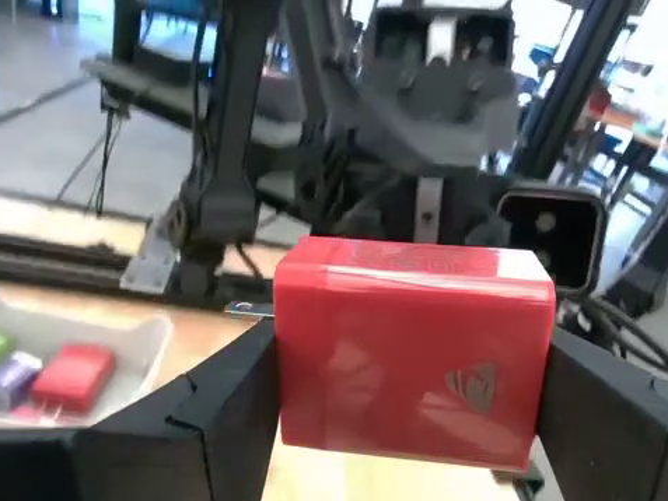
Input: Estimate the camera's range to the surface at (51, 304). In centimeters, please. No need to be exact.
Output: approx. 52 centimeters
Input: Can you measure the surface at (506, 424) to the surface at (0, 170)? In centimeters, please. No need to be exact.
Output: approx. 289 centimeters
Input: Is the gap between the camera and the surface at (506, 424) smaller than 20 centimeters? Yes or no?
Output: yes
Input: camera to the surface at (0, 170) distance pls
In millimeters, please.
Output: approx. 2374 millimeters
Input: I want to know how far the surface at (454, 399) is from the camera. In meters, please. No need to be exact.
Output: approx. 0.09 meters
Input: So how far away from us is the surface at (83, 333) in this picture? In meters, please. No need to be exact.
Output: approx. 0.43 meters
